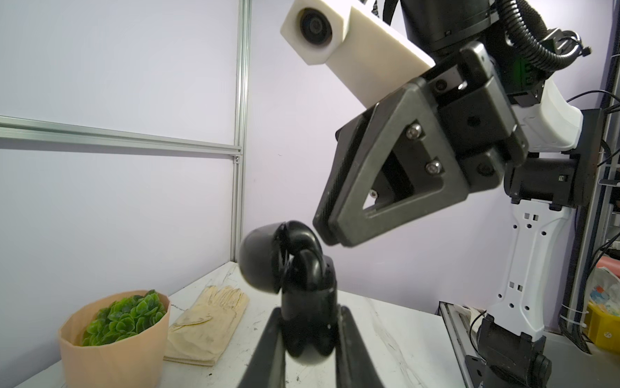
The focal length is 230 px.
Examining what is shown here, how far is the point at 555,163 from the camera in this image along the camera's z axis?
332mm

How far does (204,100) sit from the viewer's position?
70.9 centimetres

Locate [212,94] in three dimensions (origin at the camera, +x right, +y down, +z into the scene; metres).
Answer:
(-0.306, -0.291, 0.736)

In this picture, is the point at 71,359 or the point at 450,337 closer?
the point at 71,359

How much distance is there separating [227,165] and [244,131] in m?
0.134

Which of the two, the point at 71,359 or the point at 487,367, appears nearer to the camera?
the point at 71,359

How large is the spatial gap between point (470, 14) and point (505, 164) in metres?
0.102

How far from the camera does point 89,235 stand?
482 mm

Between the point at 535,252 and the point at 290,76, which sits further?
the point at 290,76

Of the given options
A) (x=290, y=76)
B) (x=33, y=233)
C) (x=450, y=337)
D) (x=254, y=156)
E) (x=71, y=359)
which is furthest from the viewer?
(x=254, y=156)

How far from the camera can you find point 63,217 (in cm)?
43.9

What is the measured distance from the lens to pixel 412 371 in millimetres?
474

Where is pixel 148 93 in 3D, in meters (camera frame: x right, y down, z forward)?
(-0.378, -0.221, 0.550)

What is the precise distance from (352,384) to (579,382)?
0.737 meters

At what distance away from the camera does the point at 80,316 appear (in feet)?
1.253

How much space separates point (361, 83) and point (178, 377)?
20.81 inches

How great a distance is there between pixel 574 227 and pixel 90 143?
3.659 feet

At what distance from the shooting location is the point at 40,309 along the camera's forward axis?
16.78 inches

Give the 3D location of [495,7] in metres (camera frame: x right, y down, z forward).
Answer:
(0.124, -0.116, 0.152)

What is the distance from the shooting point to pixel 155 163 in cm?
59.0

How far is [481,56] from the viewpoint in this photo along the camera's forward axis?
0.110m

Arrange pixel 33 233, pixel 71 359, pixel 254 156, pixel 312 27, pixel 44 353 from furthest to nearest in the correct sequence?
pixel 254 156 → pixel 44 353 → pixel 33 233 → pixel 71 359 → pixel 312 27

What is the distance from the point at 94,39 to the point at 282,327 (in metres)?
0.624
